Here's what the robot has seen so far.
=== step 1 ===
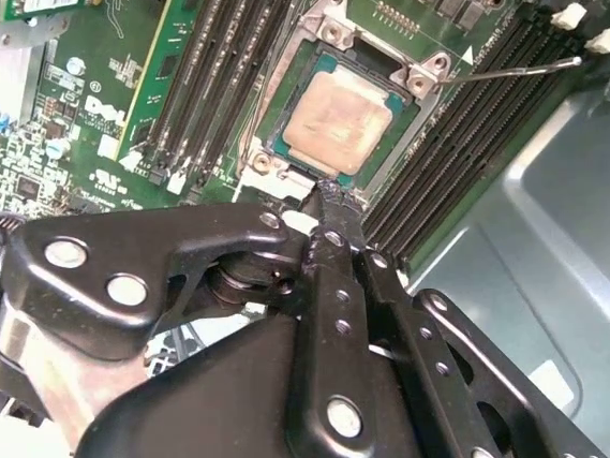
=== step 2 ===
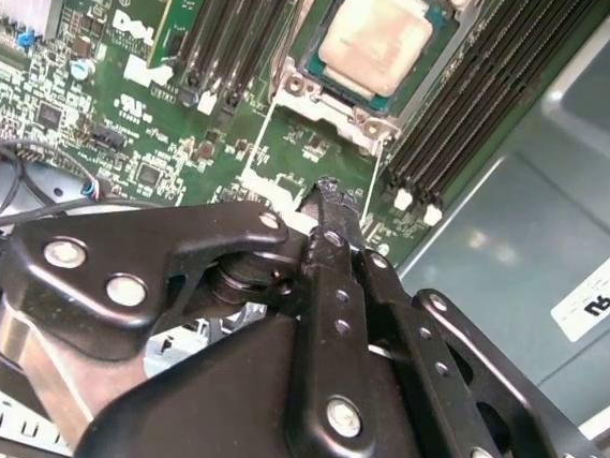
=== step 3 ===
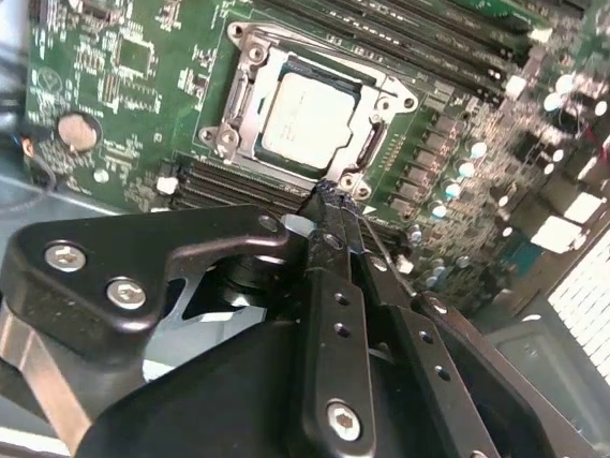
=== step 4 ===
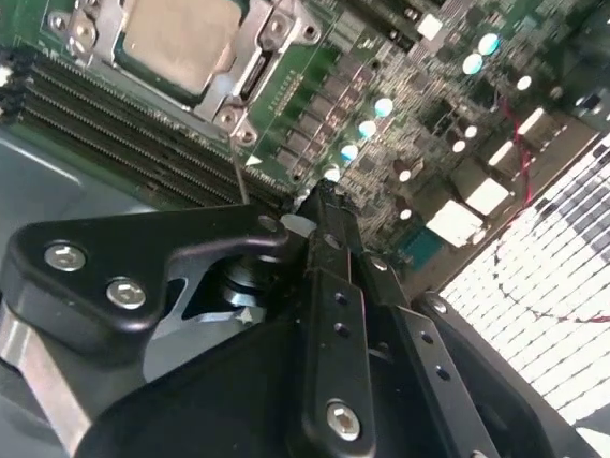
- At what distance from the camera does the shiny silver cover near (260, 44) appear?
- 18.4 cm
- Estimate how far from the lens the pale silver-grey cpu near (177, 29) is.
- 17.7 cm
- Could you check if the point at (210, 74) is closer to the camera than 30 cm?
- yes
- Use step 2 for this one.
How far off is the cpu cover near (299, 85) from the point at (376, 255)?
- 11.3 cm
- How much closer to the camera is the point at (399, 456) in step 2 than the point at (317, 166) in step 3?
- 16.6 cm
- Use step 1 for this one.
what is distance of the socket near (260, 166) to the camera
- 21.7 cm
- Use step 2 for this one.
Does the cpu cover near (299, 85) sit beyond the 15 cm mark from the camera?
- yes
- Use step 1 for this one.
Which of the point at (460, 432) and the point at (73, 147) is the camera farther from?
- the point at (73, 147)
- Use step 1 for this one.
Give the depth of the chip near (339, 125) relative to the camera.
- 20.4 cm
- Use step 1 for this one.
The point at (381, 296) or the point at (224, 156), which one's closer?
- the point at (381, 296)
